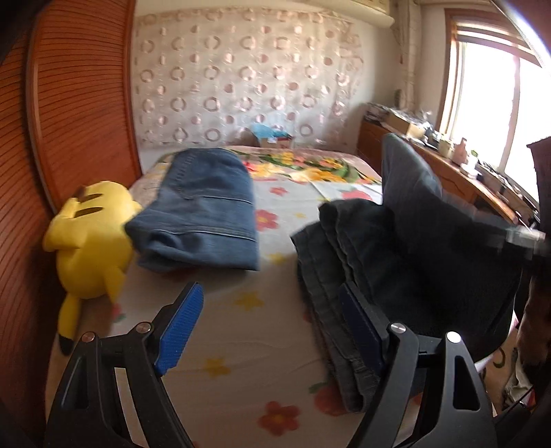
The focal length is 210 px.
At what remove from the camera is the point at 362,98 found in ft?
5.737

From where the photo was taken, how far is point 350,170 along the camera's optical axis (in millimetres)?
1281

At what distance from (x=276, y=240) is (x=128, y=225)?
193 mm

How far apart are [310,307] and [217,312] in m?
0.099

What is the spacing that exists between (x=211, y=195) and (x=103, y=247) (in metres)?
0.315

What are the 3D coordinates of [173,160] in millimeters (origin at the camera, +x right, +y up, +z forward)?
(-183, 134, 353)

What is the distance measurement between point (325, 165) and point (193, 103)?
1327mm

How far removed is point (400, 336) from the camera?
62 mm

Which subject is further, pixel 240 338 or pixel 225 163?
pixel 225 163

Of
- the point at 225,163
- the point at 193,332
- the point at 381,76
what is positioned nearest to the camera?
the point at 193,332

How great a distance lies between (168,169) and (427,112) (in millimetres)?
2193

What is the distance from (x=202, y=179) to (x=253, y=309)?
224 mm

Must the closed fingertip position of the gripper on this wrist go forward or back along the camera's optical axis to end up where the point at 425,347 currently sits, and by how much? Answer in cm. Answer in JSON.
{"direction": "back", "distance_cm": 7.2}

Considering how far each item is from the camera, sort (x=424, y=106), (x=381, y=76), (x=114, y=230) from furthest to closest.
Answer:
(x=381, y=76) > (x=424, y=106) > (x=114, y=230)

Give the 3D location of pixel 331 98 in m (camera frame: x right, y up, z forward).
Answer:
(0.597, 1.315, 1.725)

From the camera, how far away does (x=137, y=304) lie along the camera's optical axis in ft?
0.653

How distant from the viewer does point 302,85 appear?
5.407 feet

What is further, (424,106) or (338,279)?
(424,106)

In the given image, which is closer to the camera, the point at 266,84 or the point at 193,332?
the point at 193,332

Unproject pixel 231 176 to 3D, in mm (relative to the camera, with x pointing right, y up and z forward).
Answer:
(-64, 92, 340)

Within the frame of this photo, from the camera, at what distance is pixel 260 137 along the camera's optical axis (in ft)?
5.917

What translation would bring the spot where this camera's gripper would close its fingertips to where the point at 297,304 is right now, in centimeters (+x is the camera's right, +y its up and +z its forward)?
(2.9, -4.4, 9.1)

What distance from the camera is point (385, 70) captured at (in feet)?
5.030

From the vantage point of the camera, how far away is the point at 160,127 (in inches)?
65.46

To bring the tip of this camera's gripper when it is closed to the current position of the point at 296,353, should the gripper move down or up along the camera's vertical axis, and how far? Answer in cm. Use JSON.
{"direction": "down", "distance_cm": 8.0}

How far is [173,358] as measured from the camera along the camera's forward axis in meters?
0.068

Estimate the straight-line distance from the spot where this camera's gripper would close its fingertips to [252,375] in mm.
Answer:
98
